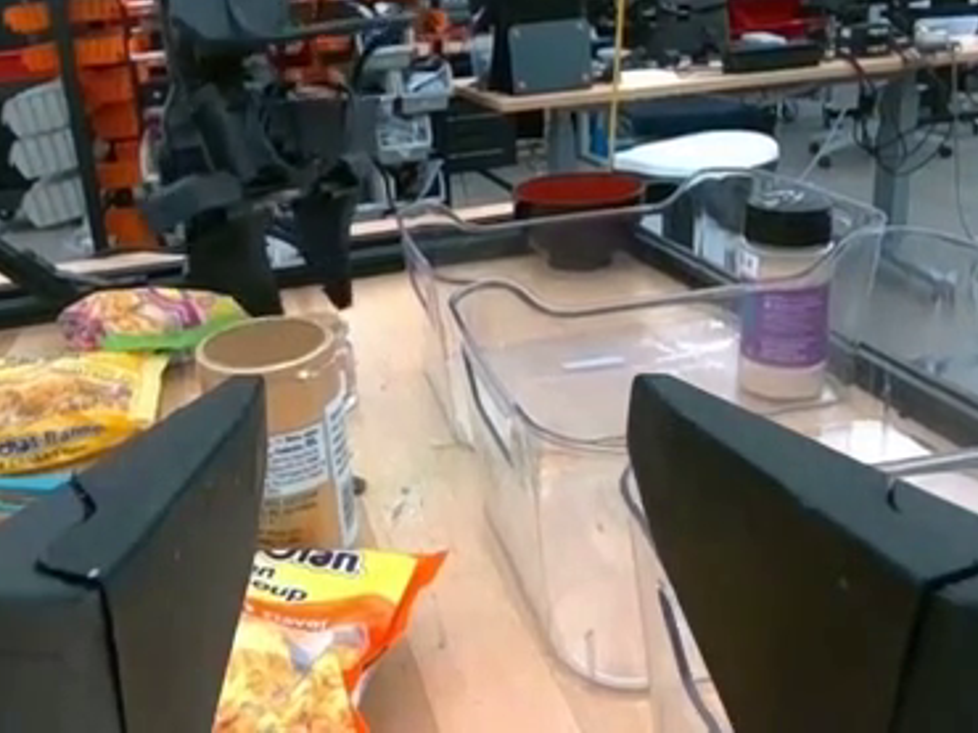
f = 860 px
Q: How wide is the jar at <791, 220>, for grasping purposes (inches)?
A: It's about 1.6in across.
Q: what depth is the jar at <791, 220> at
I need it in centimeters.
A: About 45.5cm from the camera.
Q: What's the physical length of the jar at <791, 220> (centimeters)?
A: Around 11.8cm long.
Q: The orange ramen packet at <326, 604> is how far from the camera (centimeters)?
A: It's 30.4cm away.
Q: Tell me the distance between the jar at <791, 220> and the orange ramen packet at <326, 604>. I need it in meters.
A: Around 0.320m.
